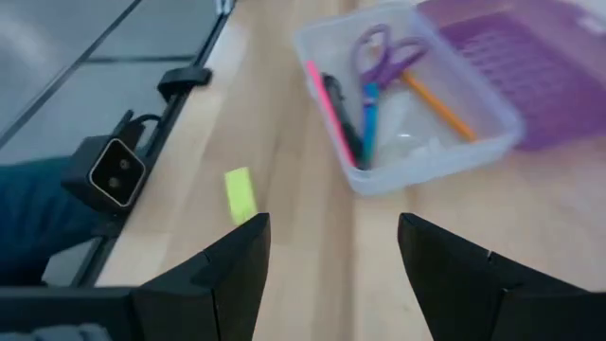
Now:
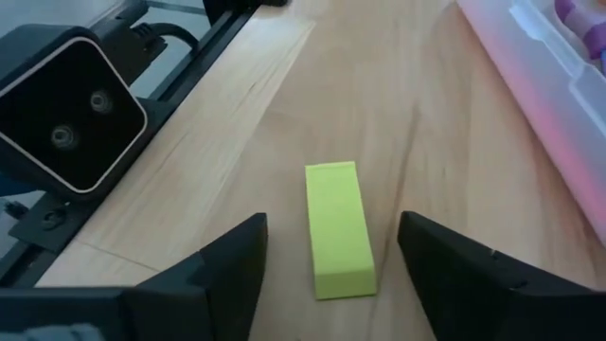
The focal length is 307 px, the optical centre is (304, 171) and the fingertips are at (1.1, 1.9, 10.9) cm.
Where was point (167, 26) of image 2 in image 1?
[143, 116]
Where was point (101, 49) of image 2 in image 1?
[122, 141]
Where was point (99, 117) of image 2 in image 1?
[124, 171]
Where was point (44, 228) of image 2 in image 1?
[109, 227]
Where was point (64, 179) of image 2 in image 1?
[117, 201]
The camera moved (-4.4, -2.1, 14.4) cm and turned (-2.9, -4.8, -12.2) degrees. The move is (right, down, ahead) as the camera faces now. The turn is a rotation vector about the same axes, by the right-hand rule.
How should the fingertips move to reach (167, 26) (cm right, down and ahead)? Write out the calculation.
In image 1: (143, 116)
Lens distortion: small
Corrected for the turn = (143, 116) rotated by (2.9, 4.8, 12.2) degrees = (189, 73)
Shift in y = 73 - 26 = 47 px
Pixels from centre = 73 - 171 = -98 px
Depth = (focal length * move down - pixels from centre * move ahead) / shift = (307 * (-2.1) - (-98) * 14.4) / 47 = (-644.7 - (-1411.2)) / 47 = 766.5 / 47 = 16.3 cm
Right of the camera ≈ -7.4 cm
Down from the camera ≈ -7.8 cm
From the fingertips = (right, down, depth) - fingertips = (-7.4, -7.8, 16.3) - (1.1, 1.9, 10.9) = (-8.5, -9.7, 5.4) cm
Between the fingers? no
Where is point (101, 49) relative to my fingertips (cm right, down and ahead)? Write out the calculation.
In image 1: (122, 141)
Lens distortion: small
Corrected for the turn = (122, 141) rotated by (2.9, 4.8, 12.2) degrees = (165, 93)
Shift in x = 165 - 101 = 64 px
Pixels from centre = 165 - 304 = -139 px
Depth = (focal length * move right - pixels from centre * move ahead) / shift = (307 * (-4.4) - (-139) * 14.4) / 64 = (-1350.8 - (-2001.6)) / 64 = 650.8 / 64 = 10.2 cm
Right of the camera = (x - centre x) * depth / focal length = (101 - 304) * 10.2 / 307 = -6.7 cm
Down from the camera = (y - centre y) * depth / focal length = (49 - 171) * 10.2 / 307 = -4.1 cm
From the fingertips = (right, down, depth) - fingertips = (-6.7, -4.1, 10.2) - (1.1, 1.9, 10.9) = (-7.8, -6.0, -0.7) cm
Between the fingers? no
